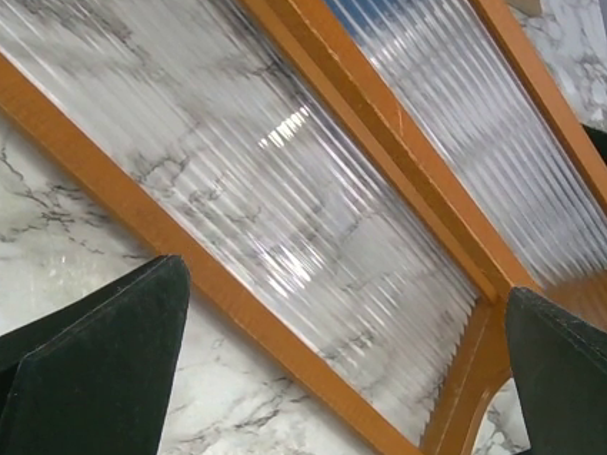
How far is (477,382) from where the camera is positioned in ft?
1.36

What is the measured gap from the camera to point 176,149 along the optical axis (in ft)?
1.12

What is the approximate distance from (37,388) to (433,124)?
21.7 centimetres

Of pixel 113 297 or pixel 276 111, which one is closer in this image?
pixel 113 297

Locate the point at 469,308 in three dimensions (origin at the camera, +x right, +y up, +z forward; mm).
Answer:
(143, -70, 470)

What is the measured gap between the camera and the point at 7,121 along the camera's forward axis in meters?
0.29

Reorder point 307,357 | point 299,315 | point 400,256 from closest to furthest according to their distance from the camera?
point 307,357 → point 299,315 → point 400,256

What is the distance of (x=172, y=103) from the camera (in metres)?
0.34

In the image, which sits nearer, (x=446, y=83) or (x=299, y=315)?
(x=446, y=83)

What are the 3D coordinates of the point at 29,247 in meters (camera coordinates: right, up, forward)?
(-0.131, -0.010, 0.283)

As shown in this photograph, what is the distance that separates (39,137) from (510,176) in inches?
9.37

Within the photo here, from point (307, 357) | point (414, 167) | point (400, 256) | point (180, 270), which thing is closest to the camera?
point (180, 270)

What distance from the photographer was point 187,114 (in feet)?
1.15

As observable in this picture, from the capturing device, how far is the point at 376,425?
35.6 centimetres

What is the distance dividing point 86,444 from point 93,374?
1.2cm

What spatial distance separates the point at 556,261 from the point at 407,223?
14.4 cm

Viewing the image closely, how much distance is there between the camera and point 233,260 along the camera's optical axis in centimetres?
34.7

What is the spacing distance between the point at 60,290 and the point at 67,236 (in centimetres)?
2.8

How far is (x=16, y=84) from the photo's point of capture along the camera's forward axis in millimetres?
273

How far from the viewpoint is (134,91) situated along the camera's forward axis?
33.2cm

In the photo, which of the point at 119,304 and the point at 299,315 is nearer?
the point at 119,304

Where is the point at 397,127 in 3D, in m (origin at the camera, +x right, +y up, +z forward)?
(0.038, 0.040, 0.223)

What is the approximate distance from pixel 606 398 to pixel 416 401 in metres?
0.35
